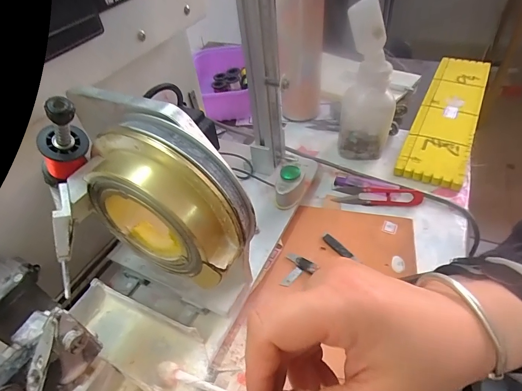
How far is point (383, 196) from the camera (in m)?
0.396
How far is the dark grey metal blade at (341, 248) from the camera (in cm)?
36.6
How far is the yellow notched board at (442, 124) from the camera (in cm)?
52.2
